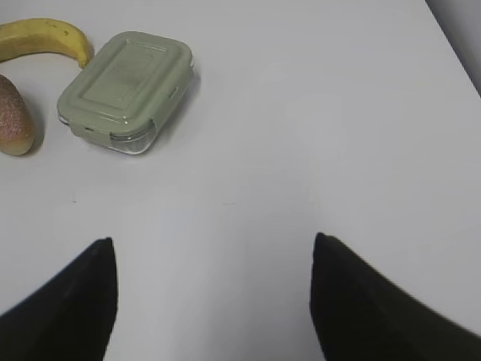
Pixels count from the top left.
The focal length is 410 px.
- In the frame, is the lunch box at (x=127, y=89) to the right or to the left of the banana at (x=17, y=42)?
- Right
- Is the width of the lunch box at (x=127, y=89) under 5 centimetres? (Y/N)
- N
